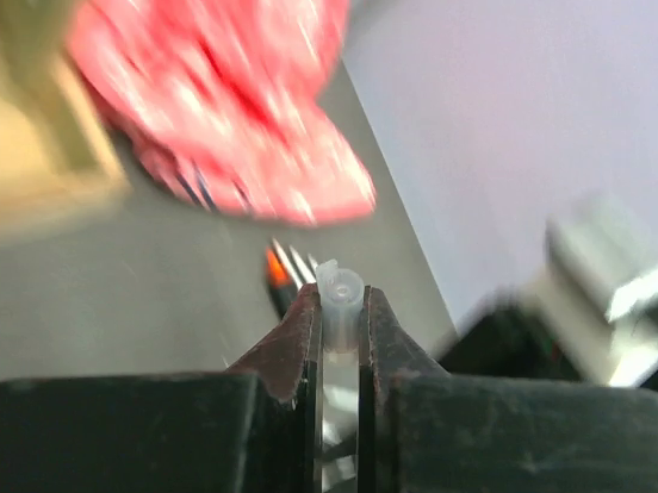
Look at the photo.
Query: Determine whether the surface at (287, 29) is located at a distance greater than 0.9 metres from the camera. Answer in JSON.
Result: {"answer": false}
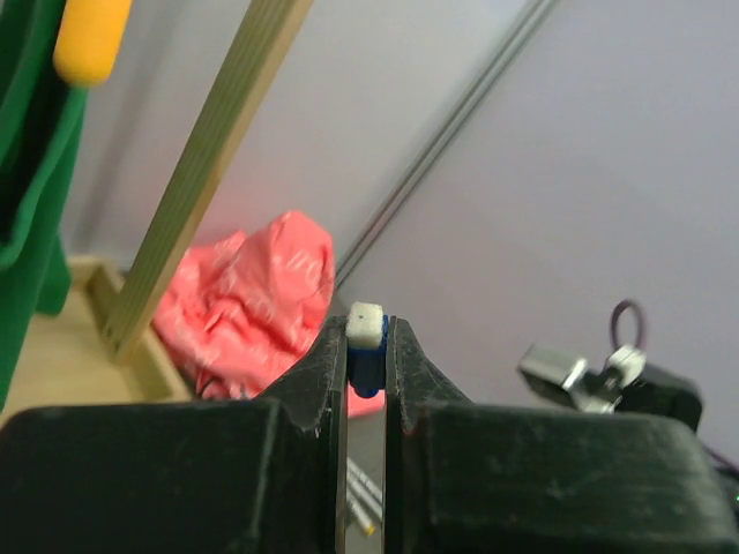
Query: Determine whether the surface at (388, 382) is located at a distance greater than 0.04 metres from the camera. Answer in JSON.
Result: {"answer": true}
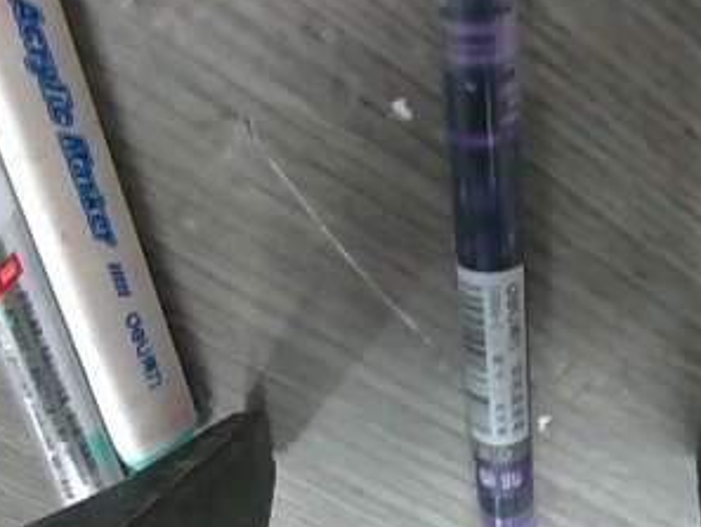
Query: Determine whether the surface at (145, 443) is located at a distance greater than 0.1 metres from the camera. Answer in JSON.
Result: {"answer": true}
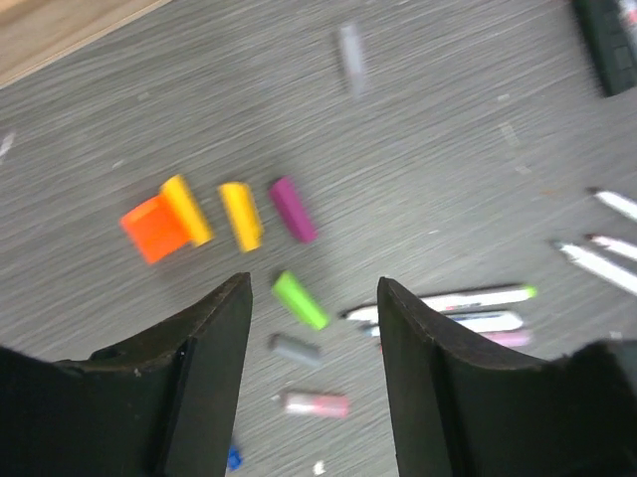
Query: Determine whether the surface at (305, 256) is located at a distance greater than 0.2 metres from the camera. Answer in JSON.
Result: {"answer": true}
